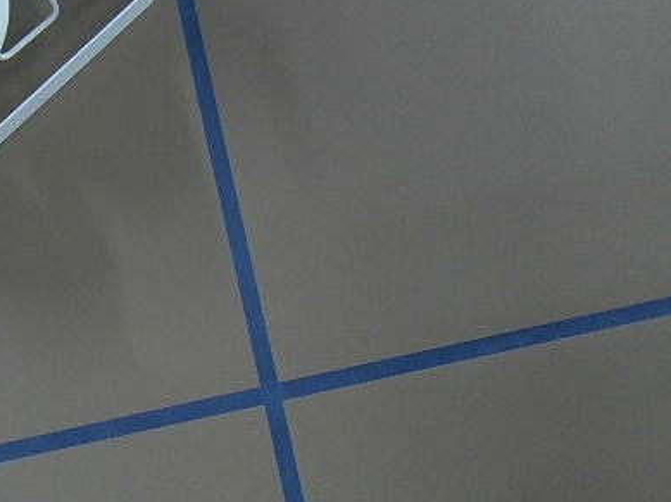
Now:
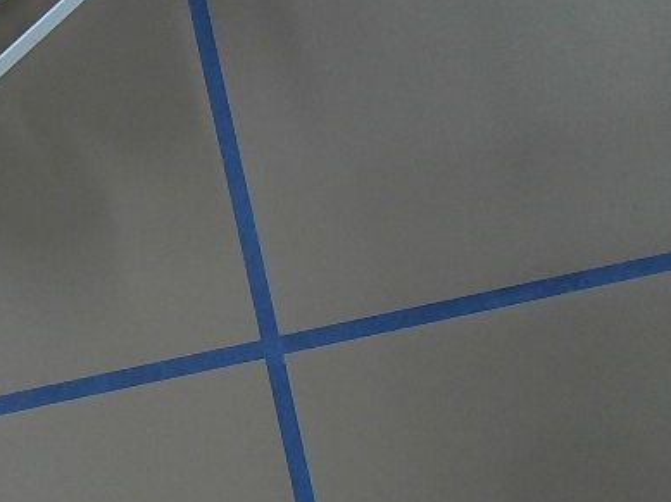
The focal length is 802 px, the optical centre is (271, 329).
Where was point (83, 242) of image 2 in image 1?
[90, 292]
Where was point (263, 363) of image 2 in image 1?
[262, 409]
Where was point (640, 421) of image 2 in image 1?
[629, 464]
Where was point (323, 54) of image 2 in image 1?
[319, 110]
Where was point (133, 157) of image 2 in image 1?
[137, 211]
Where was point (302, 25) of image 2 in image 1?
[299, 82]
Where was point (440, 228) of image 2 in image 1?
[433, 277]
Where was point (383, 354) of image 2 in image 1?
[379, 400]
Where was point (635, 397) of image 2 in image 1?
[624, 441]
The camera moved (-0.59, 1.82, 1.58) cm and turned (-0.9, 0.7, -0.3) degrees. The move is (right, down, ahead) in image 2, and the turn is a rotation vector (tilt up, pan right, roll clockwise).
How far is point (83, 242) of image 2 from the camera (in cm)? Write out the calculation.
Same point in image 1: (90, 292)
Lens distortion: small
Corrected for the turn = (90, 292) rotated by (0.9, -0.7, 0.3) degrees = (80, 278)
Parallax in y = 278 - 242 = 36 px
Pixels from centre = 278 - 329 = -51 px
Depth = (focal length · move down - pixels from centre · move ahead) / parallax = (802 · 1.82 - (-51) · 1.58) / 36 = (1459.64 - (-80.58)) / 36 = 1540.22 / 36 = 42.8 cm
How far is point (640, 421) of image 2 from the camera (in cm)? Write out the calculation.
Same point in image 1: (629, 464)
Lens distortion: small
Corrected for the turn = (629, 464) rotated by (0.9, -0.7, 0.3) degrees = (616, 452)
Parallax in y = 452 - 421 = 31 px
Pixels from centre = 452 - 329 = 123 px
Depth = (focal length · move down - pixels from centre · move ahead) / parallax = (802 · 1.82 - 123 · 1.58) / 31 = (1459.64 - 194.34) / 31 = 1265.3 / 31 = 40.8 cm
